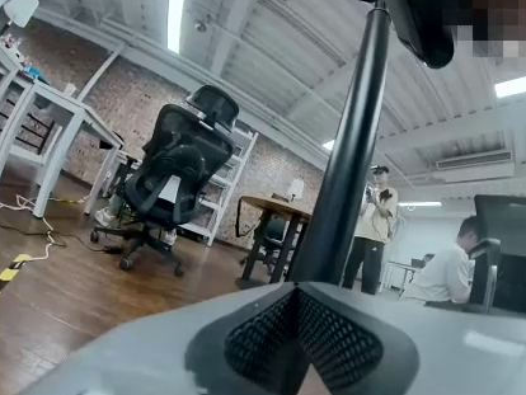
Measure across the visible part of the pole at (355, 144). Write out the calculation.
Actual size ≈ 4.7 cm
Edges: (336, 139), (372, 150)
Apparent size = √((372 − 336)² + (150 − 139)²) = 38 px
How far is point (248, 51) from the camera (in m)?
2.693
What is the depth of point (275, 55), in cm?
264.2
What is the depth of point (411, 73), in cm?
208.4
